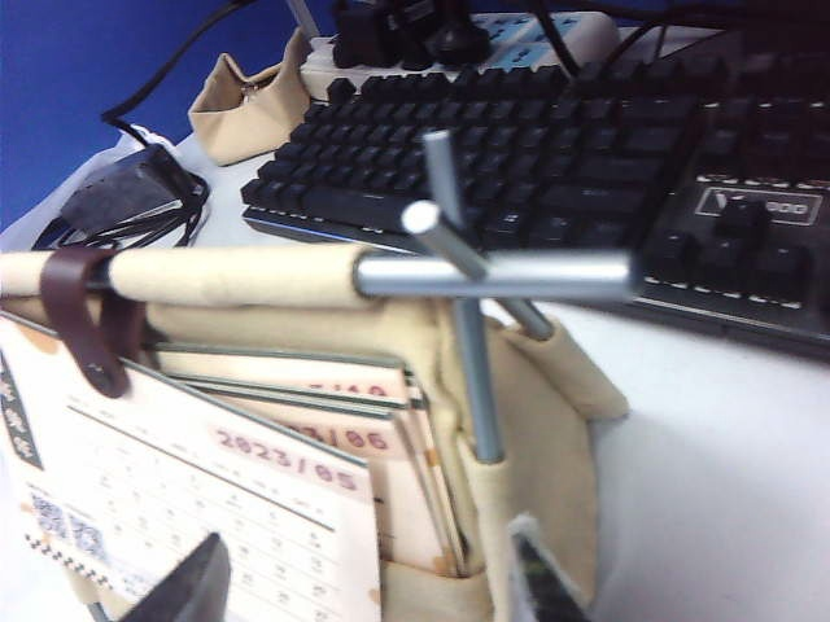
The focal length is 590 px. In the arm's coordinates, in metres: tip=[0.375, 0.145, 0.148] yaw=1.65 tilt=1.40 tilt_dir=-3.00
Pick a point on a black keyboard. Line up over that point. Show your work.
Black keyboard: at (545, 144)
Going straight down, the gripper lands: below the picture
Offset right in the picture ≈ 0.047 m
Offset up in the picture ≈ 0.236 m
Picture right, in the arm's axes = (cos(yaw), sin(yaw)) = (cos(1.65), sin(1.65)) = (-0.079, 0.997)
Picture up, in the arm's axes = (-sin(yaw), cos(yaw)) = (-0.997, -0.079)
Move = offset right · picture right + offset up · picture up = 0.047 · (-0.079, 0.997) + 0.236 · (-0.997, -0.079) = (-0.239, 0.028) m
Goal = tip + move = (0.375, 0.145) + (-0.239, 0.028) = (0.136, 0.173) m
Length of the move = √((-0.239)² + 0.028²) = 0.241 m
Already lined up (within 0.02 m)? 0.241 ≥ 0.02, so no
